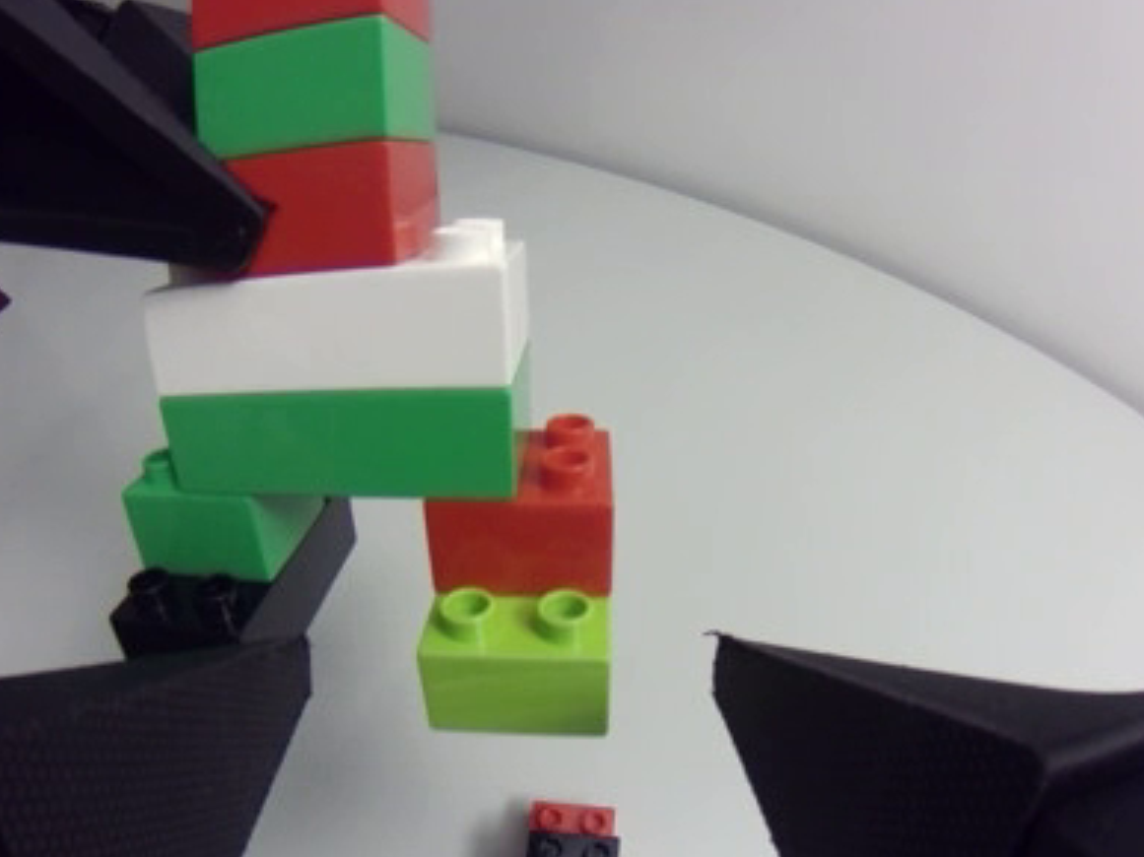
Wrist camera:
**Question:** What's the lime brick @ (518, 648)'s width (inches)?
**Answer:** 1.2

